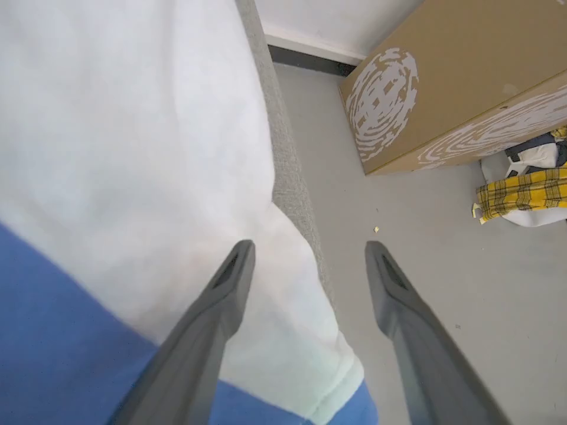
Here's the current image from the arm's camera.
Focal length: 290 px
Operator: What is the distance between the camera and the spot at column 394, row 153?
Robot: 570 millimeters
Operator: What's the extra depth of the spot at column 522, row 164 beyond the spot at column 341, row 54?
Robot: 171 millimeters
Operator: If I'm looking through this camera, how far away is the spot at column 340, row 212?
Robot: 595 millimeters
